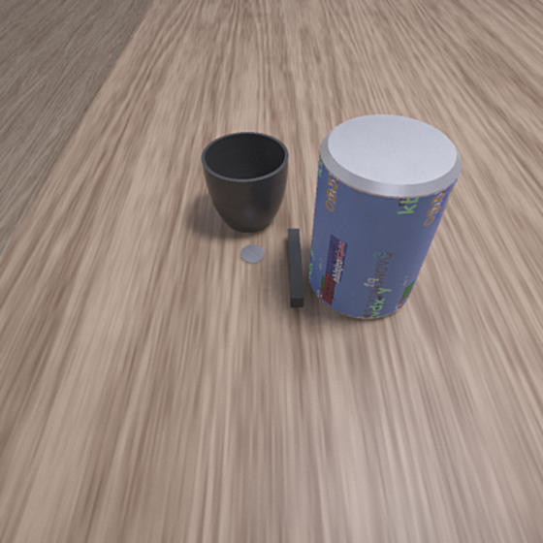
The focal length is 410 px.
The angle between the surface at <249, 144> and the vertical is 1 degree.
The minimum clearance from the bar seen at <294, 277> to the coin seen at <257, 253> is 0.7 in.
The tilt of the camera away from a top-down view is 41 degrees.
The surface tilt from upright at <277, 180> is 1 degree.
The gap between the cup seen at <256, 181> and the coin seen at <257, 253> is 0.5 in.
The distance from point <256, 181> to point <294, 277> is 2.8 in.
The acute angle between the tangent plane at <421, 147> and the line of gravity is 90 degrees.
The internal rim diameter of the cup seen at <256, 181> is 2.3 in.
